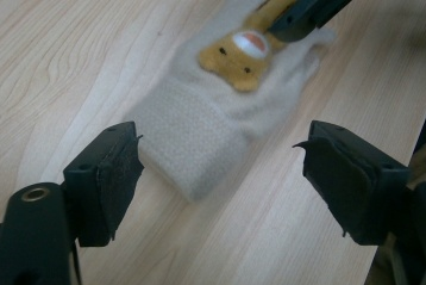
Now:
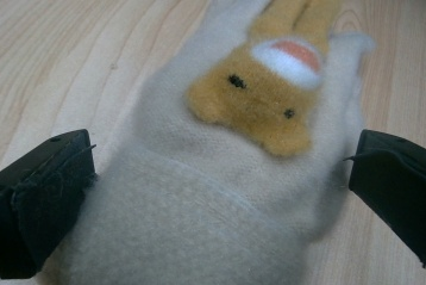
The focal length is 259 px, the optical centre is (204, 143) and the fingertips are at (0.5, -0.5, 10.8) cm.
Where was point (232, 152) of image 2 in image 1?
[217, 86]
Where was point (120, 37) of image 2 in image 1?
[165, 14]
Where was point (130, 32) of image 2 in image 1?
[172, 11]
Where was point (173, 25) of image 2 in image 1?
[201, 8]
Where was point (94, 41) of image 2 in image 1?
[149, 14]
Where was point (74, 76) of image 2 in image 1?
[135, 37]
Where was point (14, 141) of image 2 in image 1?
[101, 72]
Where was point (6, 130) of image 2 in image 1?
[97, 65]
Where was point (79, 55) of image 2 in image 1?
[139, 23]
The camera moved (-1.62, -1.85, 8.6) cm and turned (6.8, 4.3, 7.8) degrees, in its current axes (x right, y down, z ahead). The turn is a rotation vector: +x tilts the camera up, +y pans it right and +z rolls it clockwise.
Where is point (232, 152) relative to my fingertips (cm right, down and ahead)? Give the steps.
Same point in image 1: (217, 86)
Lens distortion: small
Corrected for the turn = (217, 86) rotated by (-6.8, -4.3, -7.8) degrees = (192, 118)
Shift in x = 192 − 232 = -40 px
Pixels from centre = 192 − 204 = -12 px
Depth = (focal length × move right − pixels from centre × move ahead) ÷ shift = (259 × (-1.62) − (-12) × 8.6) ÷ (-40) = (-419.58 − (-103.2)) ÷ (-40) = -316.38 ÷ (-40) = 7.9 cm
Right of the camera = (x − centre x) × depth ÷ focal length = (232 − 204) × 7.9 ÷ 259 = 0.9 cm
Down from the camera = (y − centre y) × depth ÷ focal length = (152 − 143) × 7.9 ÷ 259 = 0.3 cm
From the fingertips = (right, down, depth) − fingertips = (0.9, 0.3, 7.9) − (0.5, -0.5, 10.8) = (0.4, 0.8, -2.9) cm
If I closed now, would that point be between the fingertips? maybe
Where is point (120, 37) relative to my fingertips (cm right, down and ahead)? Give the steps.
Same point in image 1: (165, 14)
Lens distortion: small
Corrected for the turn = (165, 14) rotated by (-6.8, -4.3, -7.8) degrees = (133, 56)
Shift in y = 56 − 37 = 19 px
Pixels from centre = 56 − 143 = -87 px
Depth = (focal length × move down − pixels from centre × move ahead) ÷ shift = (259 × (-1.85) − (-87) × 8.6) ÷ 19 = (-479.15 − (-748.2)) ÷ 19 = 269.05 ÷ 19 = 14.2 cm
Right of the camera = (x − centre x) × depth ÷ focal length = (120 − 204) × 14.2 ÷ 259 = -4.6 cm
Down from the camera = (y − centre y) × depth ÷ focal length = (37 − 143) × 14.2 ÷ 259 = -5.8 cm
From the fingertips = (right, down, depth) − fingertips = (-4.6, -5.8, 14.2) − (0.5, -0.5, 10.8) = (-5.1, -5.3, 3.4) cm
If I closed now, would that point be between the fingertips? no
